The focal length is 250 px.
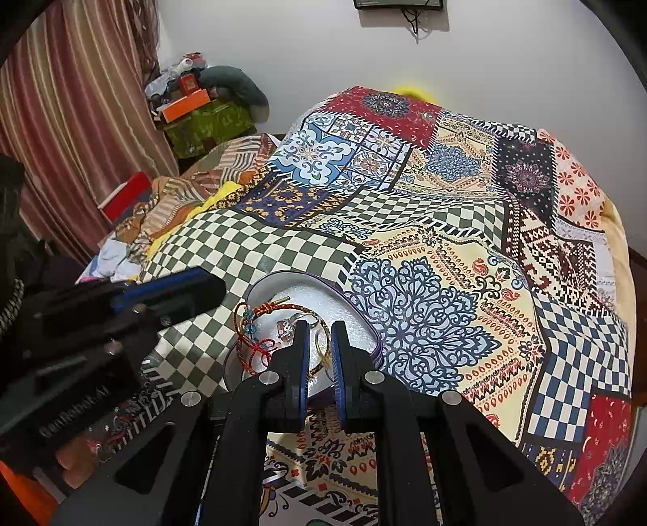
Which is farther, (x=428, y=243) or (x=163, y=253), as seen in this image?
(x=163, y=253)

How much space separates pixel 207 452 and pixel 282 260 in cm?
17.8

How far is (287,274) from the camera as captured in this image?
182 mm

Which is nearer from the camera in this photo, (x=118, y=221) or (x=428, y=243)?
(x=428, y=243)

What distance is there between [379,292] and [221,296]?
0.383 feet

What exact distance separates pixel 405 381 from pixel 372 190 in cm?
27.8

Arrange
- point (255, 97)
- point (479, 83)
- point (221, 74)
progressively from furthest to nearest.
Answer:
point (255, 97) > point (221, 74) > point (479, 83)

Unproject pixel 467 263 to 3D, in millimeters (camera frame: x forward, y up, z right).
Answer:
(198, 0, 129)

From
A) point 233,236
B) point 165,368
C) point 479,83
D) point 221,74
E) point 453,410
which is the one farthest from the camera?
point 221,74

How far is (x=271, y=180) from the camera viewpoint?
0.354m

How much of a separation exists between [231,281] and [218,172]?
78.8 centimetres

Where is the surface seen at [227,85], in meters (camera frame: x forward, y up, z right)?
(1.110, 1.037, -0.545)

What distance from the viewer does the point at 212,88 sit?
1075mm

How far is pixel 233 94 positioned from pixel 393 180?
4.498 feet

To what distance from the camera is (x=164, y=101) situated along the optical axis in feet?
3.637

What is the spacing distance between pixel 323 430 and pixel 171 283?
11.9cm

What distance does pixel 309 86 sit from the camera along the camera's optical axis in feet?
3.812

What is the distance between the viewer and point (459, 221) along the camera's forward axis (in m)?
0.232

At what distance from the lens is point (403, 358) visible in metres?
0.157

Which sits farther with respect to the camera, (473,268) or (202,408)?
(473,268)

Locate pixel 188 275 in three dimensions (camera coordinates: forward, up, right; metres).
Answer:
(0.115, -0.006, -0.069)

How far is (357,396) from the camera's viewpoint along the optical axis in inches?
2.83

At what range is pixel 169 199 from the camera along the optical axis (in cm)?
72.1
